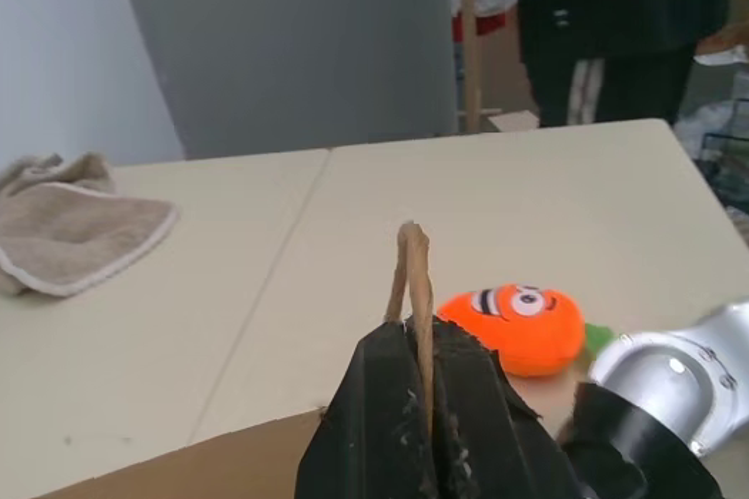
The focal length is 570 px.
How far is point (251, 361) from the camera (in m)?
0.407
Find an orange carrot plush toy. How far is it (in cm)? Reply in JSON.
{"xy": [531, 324], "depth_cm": 33.0}
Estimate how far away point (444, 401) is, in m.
0.068
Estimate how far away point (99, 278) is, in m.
0.528
